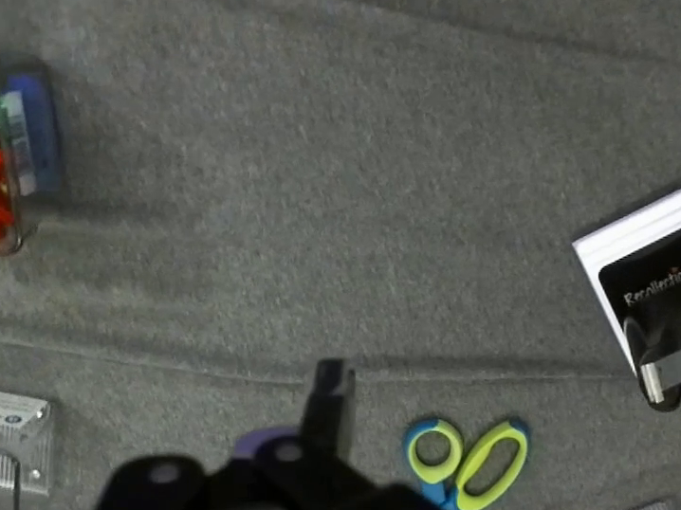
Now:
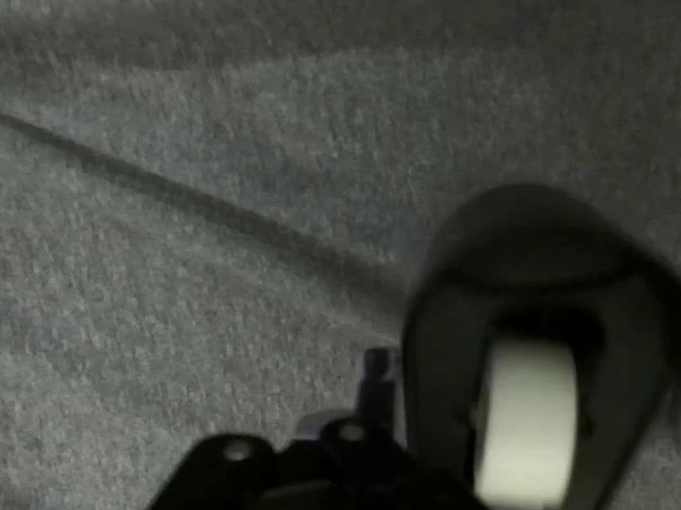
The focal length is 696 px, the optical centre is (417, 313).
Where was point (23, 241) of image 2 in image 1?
[175, 34]
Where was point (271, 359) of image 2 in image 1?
[334, 76]
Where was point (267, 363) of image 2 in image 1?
[333, 79]
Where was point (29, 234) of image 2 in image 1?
[178, 28]
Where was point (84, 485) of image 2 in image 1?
[238, 198]
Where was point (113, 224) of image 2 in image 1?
[225, 8]
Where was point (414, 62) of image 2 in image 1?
out of view
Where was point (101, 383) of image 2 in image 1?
[236, 121]
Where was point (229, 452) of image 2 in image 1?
on the gripper
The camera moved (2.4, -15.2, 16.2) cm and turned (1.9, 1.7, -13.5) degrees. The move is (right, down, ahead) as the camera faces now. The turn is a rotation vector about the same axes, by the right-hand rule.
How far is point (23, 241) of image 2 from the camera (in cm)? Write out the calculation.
Same point in image 1: (175, 34)
Lens distortion: small
With the camera's turn undone = (175, 34) rotated by (-1.9, -1.7, 13.5) degrees = (225, 7)
Parallax in y = 7 − 241 = -234 px
Pixels from centre = 7 − 313 = -306 px
Depth = (focal length × move down − pixels from centre × move ahead) ÷ parallax = (696 × (-15.2) − (-306) × 16.2) ÷ (-234) = (-10579.2 − (-4957.2)) ÷ (-234) = -5622 ÷ (-234) = 24.0 cm
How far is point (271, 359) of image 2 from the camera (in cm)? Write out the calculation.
Same point in image 1: (334, 76)
Lens distortion: small
With the camera's turn undone = (334, 76) rotated by (-1.9, -1.7, 13.5) degrees = (369, 86)
Parallax in y = 86 − 359 = -273 px
Pixels from centre = 86 − 313 = -227 px
Depth = (focal length × move down − pixels from centre × move ahead) ÷ parallax = (696 × (-15.2) − (-227) × 16.2) ÷ (-273) = (-10579.2 − (-3677.4)) ÷ (-273) = -6901.8 ÷ (-273) = 25.3 cm
